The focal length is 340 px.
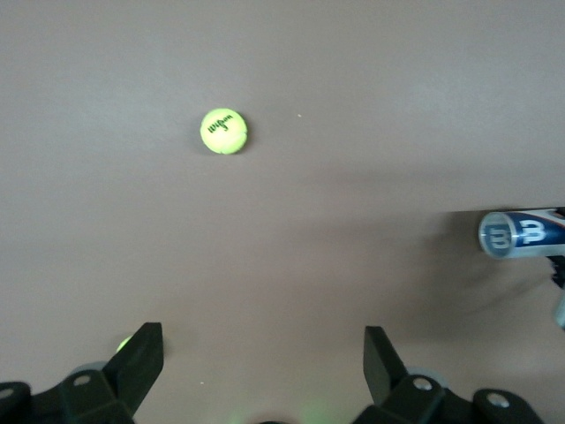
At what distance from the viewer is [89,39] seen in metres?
0.522

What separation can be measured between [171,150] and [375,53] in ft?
1.199

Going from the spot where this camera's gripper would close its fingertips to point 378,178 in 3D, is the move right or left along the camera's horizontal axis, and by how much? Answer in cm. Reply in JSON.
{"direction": "right", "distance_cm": 17.0}

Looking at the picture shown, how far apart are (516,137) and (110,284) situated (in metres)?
0.755

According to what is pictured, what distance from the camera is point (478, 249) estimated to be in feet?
2.047

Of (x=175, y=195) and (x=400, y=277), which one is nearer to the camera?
(x=175, y=195)

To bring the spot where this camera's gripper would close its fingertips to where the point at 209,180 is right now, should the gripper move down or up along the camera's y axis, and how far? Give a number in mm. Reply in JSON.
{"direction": "up", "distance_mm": 121}

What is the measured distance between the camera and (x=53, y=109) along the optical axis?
21.33 inches

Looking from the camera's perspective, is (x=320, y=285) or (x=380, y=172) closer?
(x=380, y=172)

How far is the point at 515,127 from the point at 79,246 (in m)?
0.779

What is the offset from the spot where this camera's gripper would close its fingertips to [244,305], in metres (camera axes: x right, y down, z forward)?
(-0.065, 0.102, 0.464)

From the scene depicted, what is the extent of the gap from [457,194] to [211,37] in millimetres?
488

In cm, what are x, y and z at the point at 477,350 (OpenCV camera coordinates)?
(37.9, 26.5, 67.0)

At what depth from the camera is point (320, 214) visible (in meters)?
0.597

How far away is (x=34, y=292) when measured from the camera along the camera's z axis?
60.7cm

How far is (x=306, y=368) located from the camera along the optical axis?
2.175 feet

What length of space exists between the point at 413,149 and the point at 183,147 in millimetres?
387

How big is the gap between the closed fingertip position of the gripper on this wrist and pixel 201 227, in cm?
45.2

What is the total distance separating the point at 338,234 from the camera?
60.7 cm

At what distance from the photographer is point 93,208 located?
57.9 cm

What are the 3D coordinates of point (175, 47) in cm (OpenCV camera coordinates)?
(-17.1, -26.3, 52.9)

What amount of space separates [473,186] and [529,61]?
0.713 ft

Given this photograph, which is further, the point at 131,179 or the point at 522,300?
the point at 522,300

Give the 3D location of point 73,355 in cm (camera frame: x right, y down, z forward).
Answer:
(-39.7, 26.2, 63.7)

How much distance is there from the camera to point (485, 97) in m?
0.565
